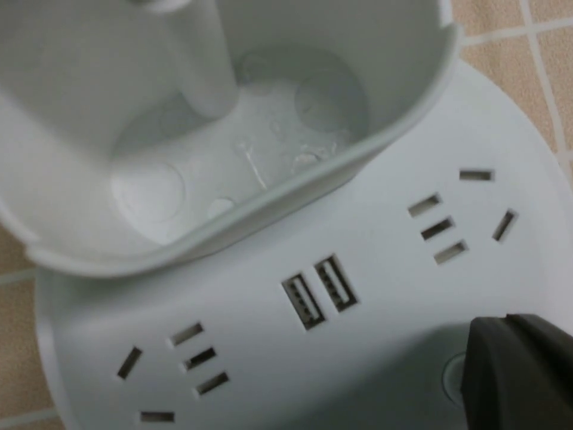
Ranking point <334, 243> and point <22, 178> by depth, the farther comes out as point <334, 243>.
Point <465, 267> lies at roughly 123 mm from the camera.
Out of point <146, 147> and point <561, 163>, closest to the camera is point <146, 147>.
